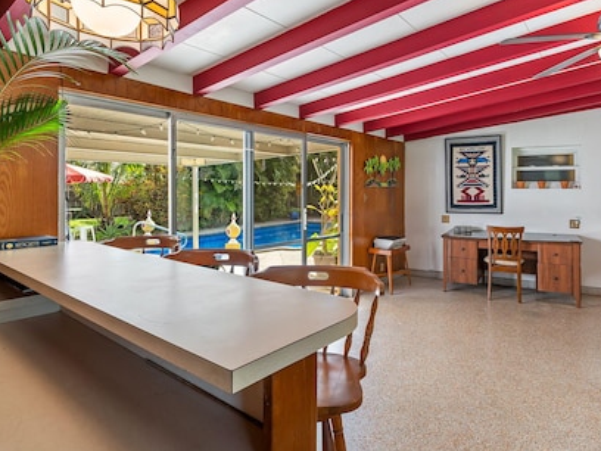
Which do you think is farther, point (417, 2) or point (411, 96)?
point (411, 96)

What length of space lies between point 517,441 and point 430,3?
269 cm

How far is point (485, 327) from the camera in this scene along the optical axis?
3772 mm

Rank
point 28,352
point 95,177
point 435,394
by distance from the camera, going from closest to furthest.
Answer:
point 28,352 → point 435,394 → point 95,177

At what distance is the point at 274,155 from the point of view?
15.5ft

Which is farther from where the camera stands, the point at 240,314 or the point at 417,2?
the point at 417,2

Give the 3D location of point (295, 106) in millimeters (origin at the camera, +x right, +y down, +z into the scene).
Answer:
(-29, -1463, 4751)

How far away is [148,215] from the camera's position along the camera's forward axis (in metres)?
3.67

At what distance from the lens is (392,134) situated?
6.09 metres

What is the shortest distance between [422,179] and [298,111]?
2.67 m

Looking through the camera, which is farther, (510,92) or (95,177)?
(510,92)

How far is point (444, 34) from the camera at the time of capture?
8.57 ft

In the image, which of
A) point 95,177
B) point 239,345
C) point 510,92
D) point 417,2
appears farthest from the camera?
point 510,92

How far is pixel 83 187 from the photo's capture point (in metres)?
3.29

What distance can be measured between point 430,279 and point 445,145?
2208mm

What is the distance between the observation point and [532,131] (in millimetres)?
5140

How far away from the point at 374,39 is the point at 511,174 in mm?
3684

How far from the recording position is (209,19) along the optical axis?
90.2 inches

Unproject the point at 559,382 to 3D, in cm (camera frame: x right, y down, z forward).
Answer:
(187, 113, 260)

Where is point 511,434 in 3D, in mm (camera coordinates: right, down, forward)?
(1209, 1182, 2109)

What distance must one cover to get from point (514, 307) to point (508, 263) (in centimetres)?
57

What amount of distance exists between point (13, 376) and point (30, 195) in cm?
193

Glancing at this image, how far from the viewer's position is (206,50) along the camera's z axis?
3.12 meters
